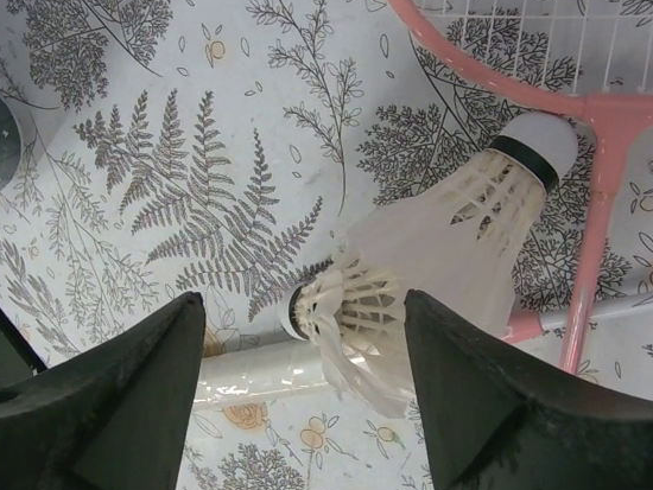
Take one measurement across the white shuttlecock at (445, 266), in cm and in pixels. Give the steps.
True span ≈ 10.8 cm
Endpoints: (323, 363), (570, 167)
Span in the image = √((570 − 323)² + (363 − 167)²) = 315 px
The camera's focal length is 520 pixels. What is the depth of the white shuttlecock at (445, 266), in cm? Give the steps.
Distance from the camera = focal length × true span ÷ span in the image = 520 × 10.8 ÷ 315 = 17.8 cm
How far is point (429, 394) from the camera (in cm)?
11.8
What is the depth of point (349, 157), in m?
0.221
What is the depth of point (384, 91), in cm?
20.7
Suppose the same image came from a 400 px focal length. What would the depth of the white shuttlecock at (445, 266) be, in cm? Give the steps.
Distance from the camera = focal length × true span ÷ span in the image = 400 × 10.8 ÷ 315 = 13.7 cm
